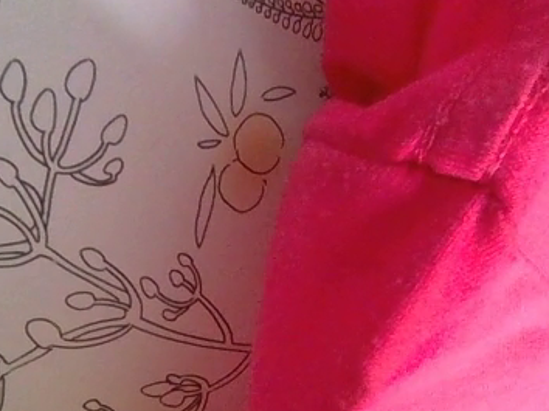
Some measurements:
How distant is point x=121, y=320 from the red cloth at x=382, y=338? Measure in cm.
approx. 4.2 cm
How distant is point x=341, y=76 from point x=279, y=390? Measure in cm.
approx. 5.4 cm
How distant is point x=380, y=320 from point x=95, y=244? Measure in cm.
approx. 4.4 cm
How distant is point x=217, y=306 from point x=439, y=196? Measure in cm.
approx. 4.4 cm
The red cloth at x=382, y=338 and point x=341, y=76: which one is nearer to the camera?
the red cloth at x=382, y=338
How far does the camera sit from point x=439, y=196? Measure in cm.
approx. 8.3 cm
